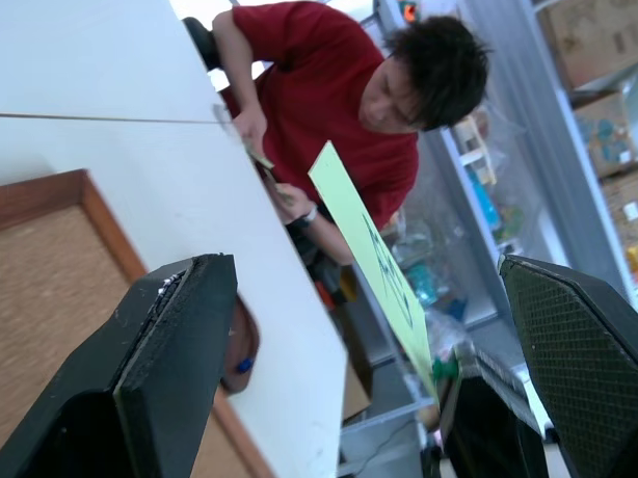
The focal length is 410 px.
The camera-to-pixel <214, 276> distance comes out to 8.7 centimetres.
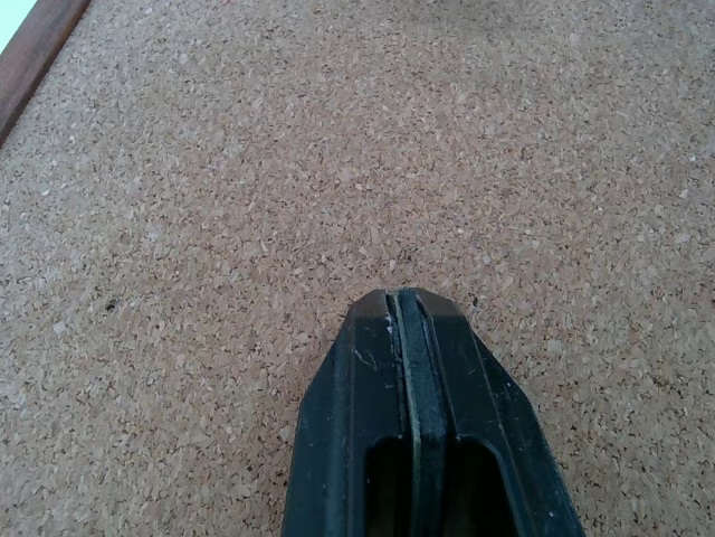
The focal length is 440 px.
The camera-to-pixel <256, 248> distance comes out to 11.5 centimetres.
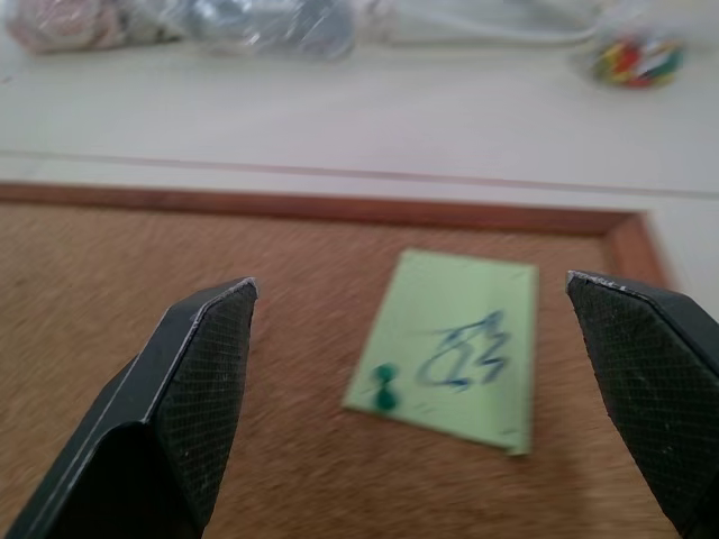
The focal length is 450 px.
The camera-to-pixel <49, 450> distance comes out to 13.3 centimetres.
